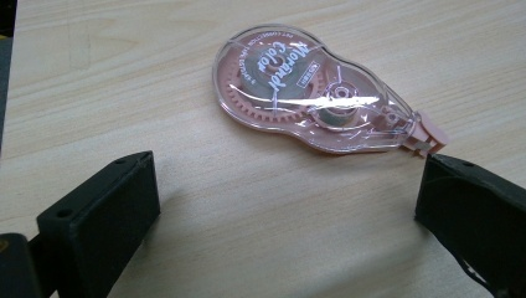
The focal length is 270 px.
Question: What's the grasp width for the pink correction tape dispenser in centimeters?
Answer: 3.8 cm

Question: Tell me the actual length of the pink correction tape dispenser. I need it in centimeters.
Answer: 9.4 cm

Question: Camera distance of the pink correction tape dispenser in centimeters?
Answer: 10.5 cm

